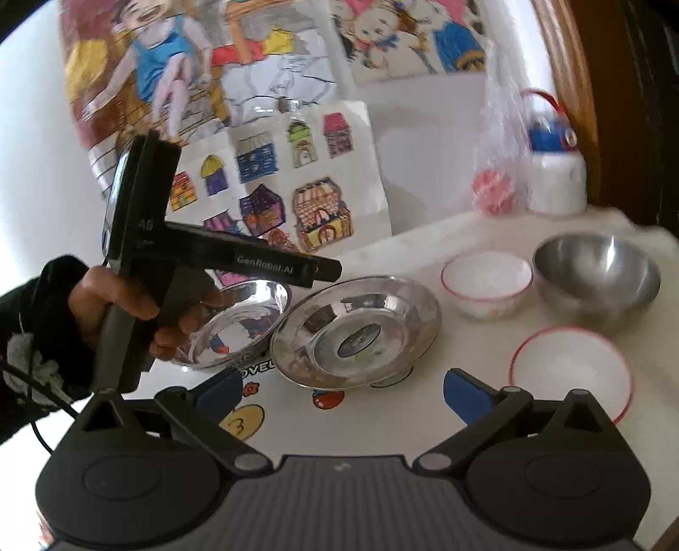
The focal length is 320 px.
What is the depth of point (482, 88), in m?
0.41
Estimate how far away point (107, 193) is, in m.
0.35
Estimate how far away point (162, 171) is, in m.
0.16
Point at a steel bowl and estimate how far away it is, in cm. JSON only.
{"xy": [597, 282], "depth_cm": 23.0}
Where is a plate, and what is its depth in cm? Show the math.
Position in the image: (361, 332)
Endpoints: (270, 350), (441, 316)
Apparent size = √((441 - 270)² + (350 - 316)²) = 174 px
Actual size ≈ 16.3 cm
Distance = focal length · actual size / apparent size = 320 · 16.3 / 174 = 30.0 cm
